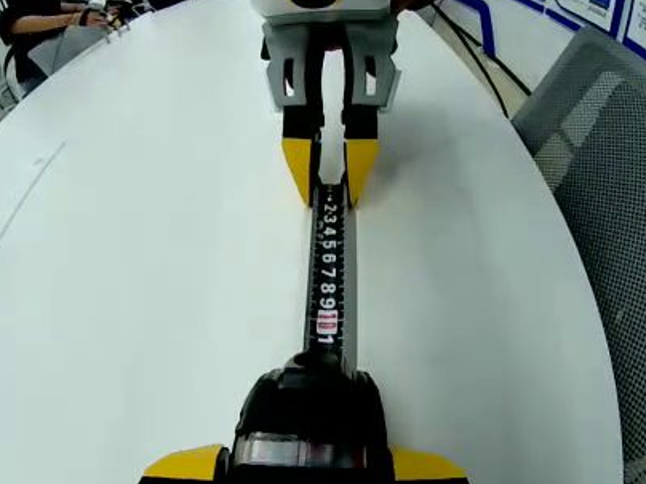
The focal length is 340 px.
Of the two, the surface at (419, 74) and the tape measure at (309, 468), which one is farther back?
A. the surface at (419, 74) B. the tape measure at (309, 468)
A
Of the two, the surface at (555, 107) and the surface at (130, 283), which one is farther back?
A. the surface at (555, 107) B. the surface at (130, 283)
A
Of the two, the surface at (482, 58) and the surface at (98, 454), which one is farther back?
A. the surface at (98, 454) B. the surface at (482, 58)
B
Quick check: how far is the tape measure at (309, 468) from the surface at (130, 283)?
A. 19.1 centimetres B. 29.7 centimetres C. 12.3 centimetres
A
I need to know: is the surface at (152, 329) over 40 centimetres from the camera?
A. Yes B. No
B
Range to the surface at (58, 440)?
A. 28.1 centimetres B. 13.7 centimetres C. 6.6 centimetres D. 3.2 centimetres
B
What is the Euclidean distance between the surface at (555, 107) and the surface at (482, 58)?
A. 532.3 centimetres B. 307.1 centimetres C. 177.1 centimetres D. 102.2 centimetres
B
